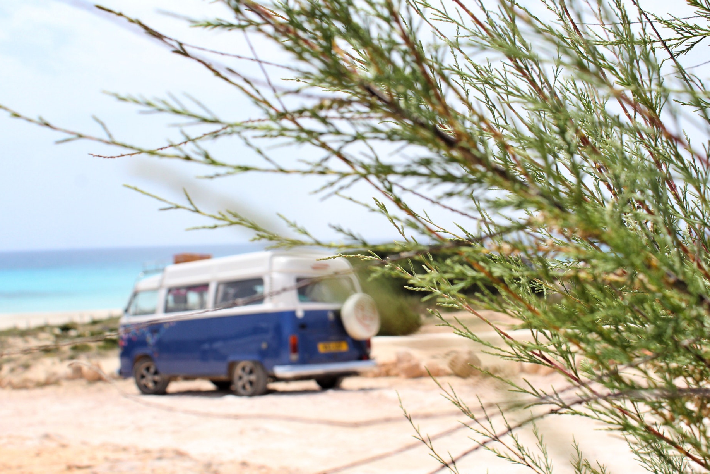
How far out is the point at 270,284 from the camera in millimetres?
8652

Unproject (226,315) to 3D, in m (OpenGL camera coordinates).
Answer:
(-1.89, -1.16, -9.40)

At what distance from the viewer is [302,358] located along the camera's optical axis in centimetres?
895

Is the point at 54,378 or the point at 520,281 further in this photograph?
the point at 54,378

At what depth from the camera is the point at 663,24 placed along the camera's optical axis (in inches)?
80.8

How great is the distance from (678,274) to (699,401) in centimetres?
51

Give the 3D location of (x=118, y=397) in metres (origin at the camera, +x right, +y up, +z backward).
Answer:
(-3.83, -2.59, -10.26)

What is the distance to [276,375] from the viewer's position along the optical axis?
896cm

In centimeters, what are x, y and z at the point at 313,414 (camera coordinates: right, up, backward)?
(-48, -206, -740)

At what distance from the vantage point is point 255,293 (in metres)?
8.76

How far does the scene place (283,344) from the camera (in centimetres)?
887

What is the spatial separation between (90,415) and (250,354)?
7.34 ft

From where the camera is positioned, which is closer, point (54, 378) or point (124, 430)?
point (124, 430)

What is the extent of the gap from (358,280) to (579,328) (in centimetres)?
44

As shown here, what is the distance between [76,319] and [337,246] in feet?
115

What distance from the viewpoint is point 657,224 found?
1.41 metres

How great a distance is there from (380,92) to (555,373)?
9.13 metres

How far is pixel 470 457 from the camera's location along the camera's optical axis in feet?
16.2

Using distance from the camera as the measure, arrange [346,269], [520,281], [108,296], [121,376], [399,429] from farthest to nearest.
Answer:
[108,296] → [121,376] → [399,429] → [520,281] → [346,269]

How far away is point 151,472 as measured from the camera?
4.76 meters

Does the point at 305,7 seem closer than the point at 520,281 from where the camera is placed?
Yes

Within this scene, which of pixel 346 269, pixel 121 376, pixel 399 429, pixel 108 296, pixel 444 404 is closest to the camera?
pixel 346 269

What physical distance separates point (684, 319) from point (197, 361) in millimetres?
9282
